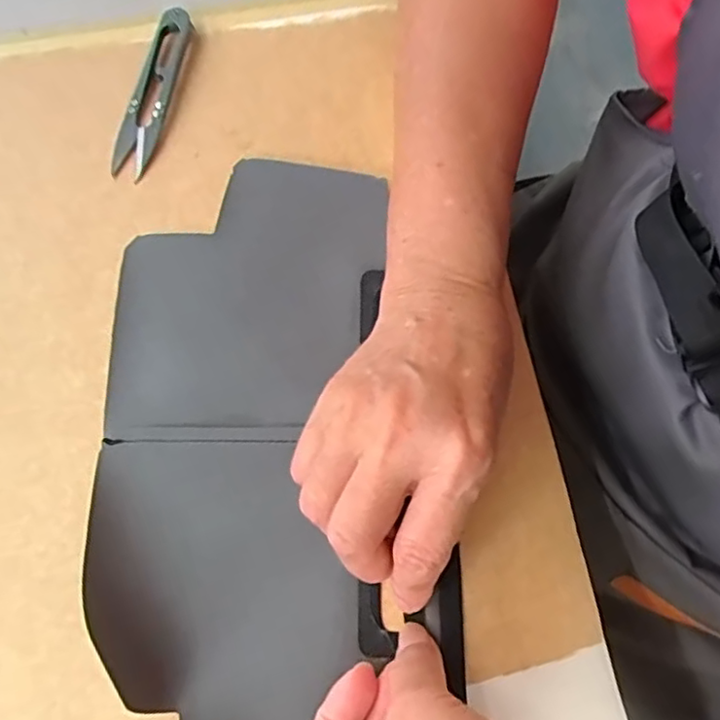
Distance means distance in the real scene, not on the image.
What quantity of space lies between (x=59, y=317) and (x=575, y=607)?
0.279m

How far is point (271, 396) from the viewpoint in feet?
0.965

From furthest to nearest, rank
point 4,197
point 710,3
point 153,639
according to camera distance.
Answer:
point 4,197 > point 153,639 > point 710,3

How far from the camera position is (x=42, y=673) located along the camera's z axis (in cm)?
26.1

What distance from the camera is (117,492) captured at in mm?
276

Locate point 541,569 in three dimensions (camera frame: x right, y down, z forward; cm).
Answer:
(8.2, 9.5, 27.7)

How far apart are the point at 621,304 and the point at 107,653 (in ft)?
0.934

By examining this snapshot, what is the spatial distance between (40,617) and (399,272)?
0.219 metres

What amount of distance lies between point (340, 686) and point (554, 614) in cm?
9.9

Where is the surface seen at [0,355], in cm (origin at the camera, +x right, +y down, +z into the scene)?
(-17.4, -0.2, 29.5)

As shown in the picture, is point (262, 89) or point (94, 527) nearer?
point (94, 527)

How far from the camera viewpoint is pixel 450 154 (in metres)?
0.276

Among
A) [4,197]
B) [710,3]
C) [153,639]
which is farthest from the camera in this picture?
[4,197]

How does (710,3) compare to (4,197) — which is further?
(4,197)

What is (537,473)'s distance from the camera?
28.9cm

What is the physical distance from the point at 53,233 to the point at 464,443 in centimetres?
24.0

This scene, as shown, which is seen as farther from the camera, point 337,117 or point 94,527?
point 337,117

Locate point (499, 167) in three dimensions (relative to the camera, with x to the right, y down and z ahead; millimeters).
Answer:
(65, -89, 281)

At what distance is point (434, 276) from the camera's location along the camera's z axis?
267 mm

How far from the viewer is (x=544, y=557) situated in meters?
0.279

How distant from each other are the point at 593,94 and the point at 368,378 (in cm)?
50.8

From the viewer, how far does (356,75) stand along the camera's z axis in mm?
343

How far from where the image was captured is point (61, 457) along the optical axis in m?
0.284
